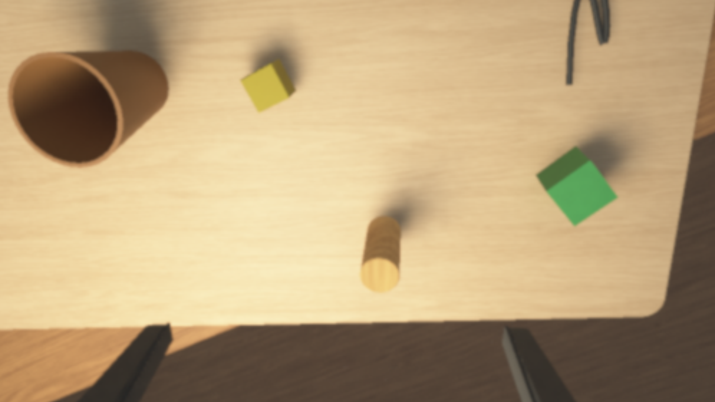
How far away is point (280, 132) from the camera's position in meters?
0.445

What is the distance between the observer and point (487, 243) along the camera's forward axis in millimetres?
466

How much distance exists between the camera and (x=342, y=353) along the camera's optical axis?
66.10 inches

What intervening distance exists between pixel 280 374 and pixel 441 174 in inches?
56.90

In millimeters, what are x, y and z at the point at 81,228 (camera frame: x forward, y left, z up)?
(496, 253, -26)

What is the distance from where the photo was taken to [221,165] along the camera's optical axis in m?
0.461

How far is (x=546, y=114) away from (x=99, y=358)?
493 mm

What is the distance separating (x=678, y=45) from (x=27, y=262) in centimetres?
58.6

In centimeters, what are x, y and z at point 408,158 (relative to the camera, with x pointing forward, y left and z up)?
(44.4, -4.2, 3.5)

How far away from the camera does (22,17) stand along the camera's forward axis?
428mm

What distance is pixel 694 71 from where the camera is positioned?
15.72 inches

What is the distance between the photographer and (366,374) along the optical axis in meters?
1.701

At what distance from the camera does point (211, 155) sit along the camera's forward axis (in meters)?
0.458

